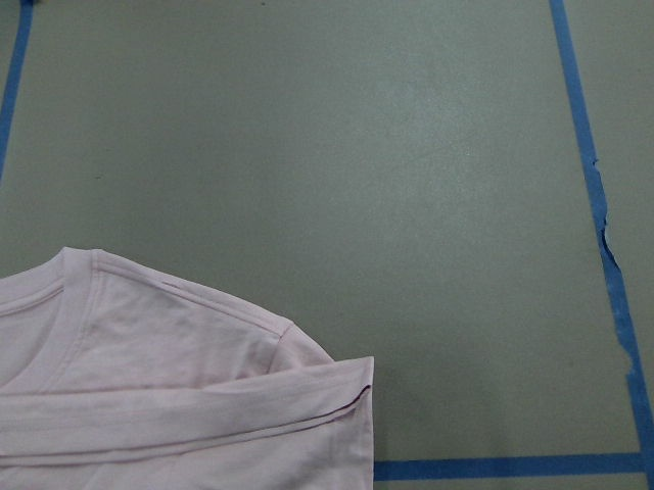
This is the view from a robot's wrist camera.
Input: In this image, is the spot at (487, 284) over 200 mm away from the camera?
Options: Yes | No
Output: Yes
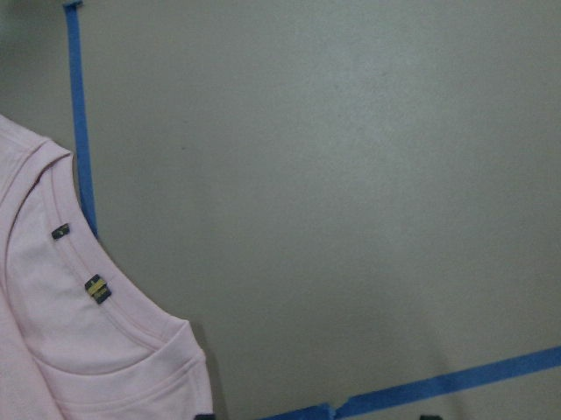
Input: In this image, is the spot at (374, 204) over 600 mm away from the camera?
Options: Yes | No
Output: No
